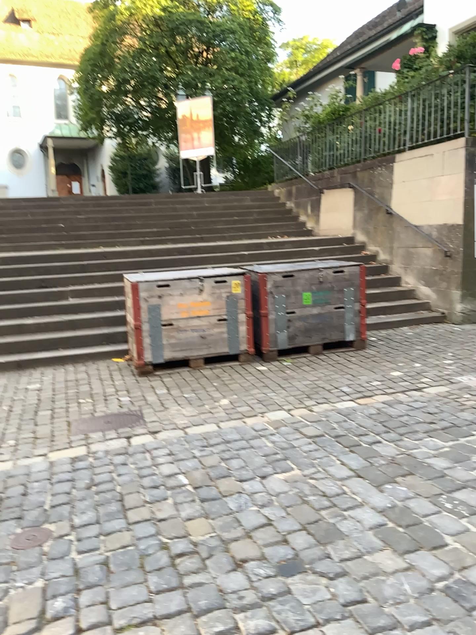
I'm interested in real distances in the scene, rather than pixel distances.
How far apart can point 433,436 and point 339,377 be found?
1.49m

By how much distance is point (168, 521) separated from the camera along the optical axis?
2494 millimetres

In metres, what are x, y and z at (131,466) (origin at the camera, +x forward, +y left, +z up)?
(3.11, 0.62, -0.92)

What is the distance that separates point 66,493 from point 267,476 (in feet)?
3.57

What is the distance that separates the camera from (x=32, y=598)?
200 cm

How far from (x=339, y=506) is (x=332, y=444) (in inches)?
29.2

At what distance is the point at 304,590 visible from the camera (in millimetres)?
1954

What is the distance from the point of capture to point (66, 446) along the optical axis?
11.4ft

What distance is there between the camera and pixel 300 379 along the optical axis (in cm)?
474

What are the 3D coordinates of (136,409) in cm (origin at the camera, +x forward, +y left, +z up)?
(409, 78, -77)

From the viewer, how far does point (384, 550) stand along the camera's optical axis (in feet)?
7.09

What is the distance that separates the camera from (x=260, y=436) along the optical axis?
3.47 m

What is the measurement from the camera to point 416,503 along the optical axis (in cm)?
251

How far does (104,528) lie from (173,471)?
0.61 m

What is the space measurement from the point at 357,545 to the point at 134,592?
0.92m

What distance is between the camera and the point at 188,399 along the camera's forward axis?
169 inches

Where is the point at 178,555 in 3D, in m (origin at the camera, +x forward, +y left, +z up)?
(2.20, 0.24, -1.02)
